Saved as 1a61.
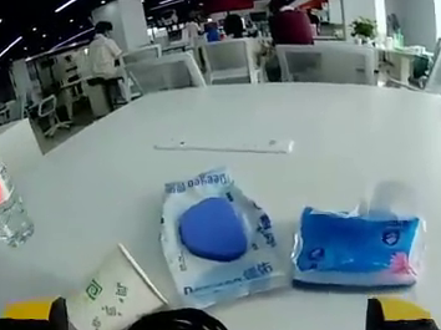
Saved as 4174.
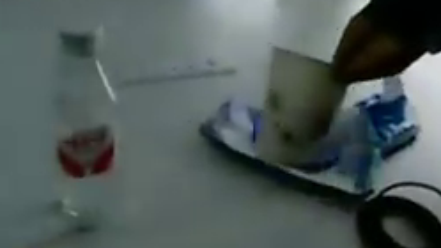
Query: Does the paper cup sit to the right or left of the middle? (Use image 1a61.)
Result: left
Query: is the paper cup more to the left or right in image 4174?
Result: right
